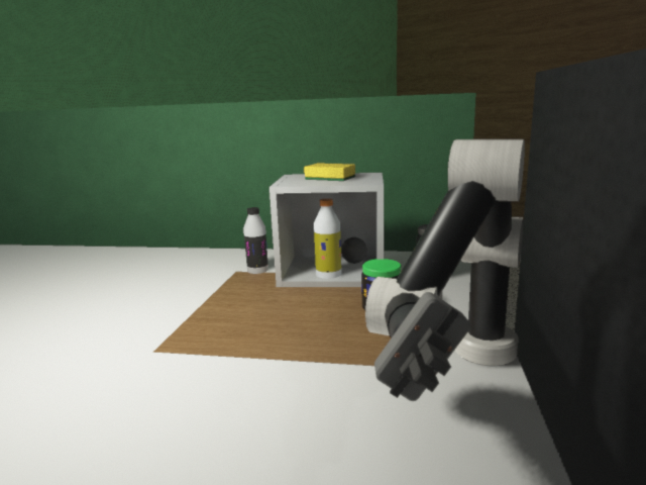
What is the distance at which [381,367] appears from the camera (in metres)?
0.478

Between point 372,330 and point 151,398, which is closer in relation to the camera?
point 372,330

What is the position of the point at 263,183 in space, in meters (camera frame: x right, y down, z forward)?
(-0.193, -0.193, 1.552)

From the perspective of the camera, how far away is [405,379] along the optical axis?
470 mm

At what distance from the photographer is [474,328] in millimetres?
760

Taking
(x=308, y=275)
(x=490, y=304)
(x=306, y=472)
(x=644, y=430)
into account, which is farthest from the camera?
(x=308, y=275)

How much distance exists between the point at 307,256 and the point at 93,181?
88.7 centimetres

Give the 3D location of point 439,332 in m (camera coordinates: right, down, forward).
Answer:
(0.113, 0.088, 0.462)

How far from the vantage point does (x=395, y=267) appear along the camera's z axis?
923 mm

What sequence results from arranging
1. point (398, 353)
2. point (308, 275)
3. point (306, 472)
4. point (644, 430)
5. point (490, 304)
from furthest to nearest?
1. point (308, 275)
2. point (490, 304)
3. point (644, 430)
4. point (306, 472)
5. point (398, 353)

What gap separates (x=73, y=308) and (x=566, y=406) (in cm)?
102.6

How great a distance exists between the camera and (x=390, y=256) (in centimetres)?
129.2

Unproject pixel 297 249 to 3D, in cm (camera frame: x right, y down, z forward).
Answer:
(-6.9, 1.8, 126.8)

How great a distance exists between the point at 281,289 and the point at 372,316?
50.9cm

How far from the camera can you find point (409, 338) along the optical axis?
47.0cm

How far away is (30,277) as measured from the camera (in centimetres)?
123.3

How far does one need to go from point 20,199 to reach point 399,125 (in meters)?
1.377

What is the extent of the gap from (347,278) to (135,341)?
473 millimetres

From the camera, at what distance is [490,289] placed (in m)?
0.729

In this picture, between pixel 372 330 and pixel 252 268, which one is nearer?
pixel 372 330

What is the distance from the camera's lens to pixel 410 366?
450 millimetres

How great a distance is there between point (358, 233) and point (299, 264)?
175 millimetres
